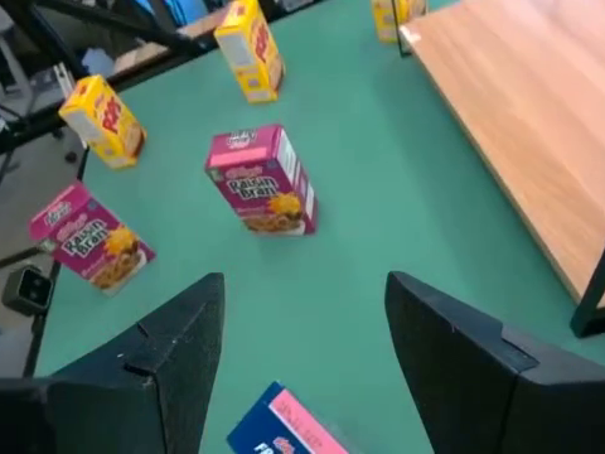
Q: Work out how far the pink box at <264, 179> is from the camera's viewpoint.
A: 36 centimeters, roughly.
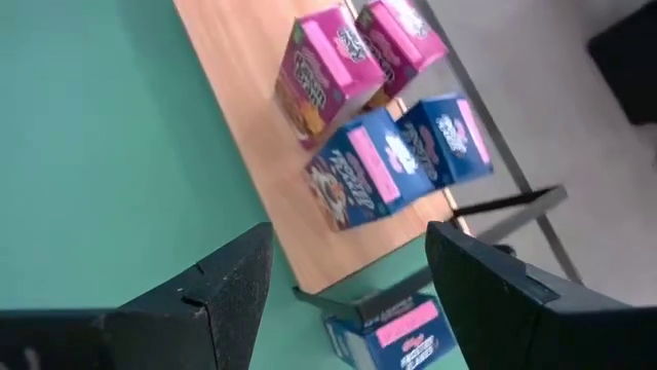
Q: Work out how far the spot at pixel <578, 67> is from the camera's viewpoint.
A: 201 centimeters, roughly.
